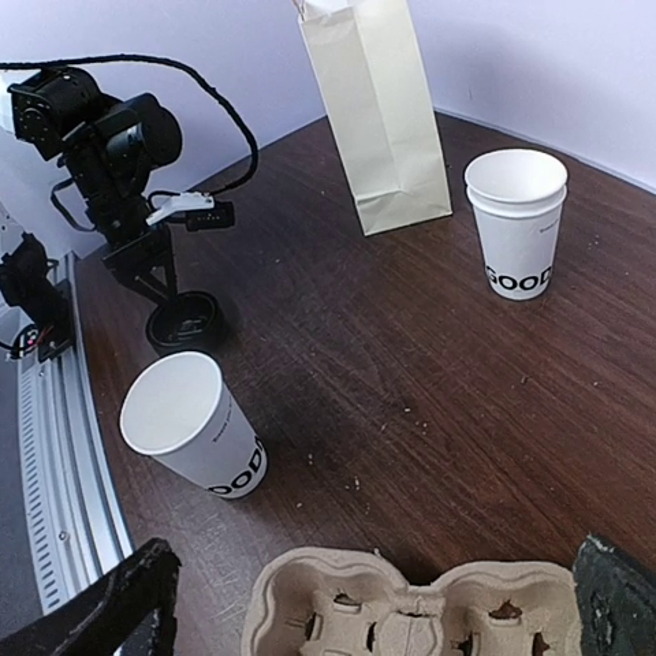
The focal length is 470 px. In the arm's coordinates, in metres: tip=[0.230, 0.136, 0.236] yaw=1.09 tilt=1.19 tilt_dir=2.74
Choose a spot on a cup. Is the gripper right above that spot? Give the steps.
Cup: at (182, 417)
Where the gripper would land: (444, 640)
Offset right in the image ≈ -0.159 m
Offset up in the image ≈ 0.136 m
Image right, in the arm's axes = (cos(yaw), sin(yaw)) = (cos(1.09), sin(1.09)) = (0.462, 0.887)
Image up, in the arm's axes = (-sin(yaw), cos(yaw)) = (-0.887, 0.462)
Move = offset right * image right + offset up * image up = -0.159 * (0.462, 0.887) + 0.136 * (-0.887, 0.462) = (-0.194, -0.078) m
Target = tip + move = (0.230, 0.136) + (-0.194, -0.078) = (0.036, 0.058) m
Length of the move = sqrt((-0.194)^2 + (-0.078)^2) = 0.209 m
Lined up (within 0.02 m)? 0.209 >= 0.02, so no
